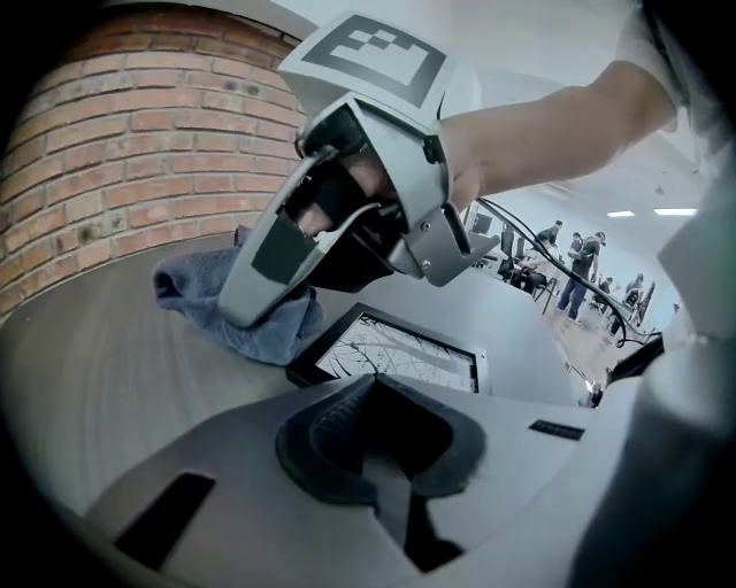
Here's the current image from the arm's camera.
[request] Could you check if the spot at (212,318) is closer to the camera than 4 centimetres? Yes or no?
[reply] no
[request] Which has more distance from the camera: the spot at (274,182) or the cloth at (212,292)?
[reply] the spot at (274,182)
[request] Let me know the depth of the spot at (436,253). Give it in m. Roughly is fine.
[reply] ~0.11 metres
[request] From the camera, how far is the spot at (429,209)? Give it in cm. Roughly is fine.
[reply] ~9 centimetres
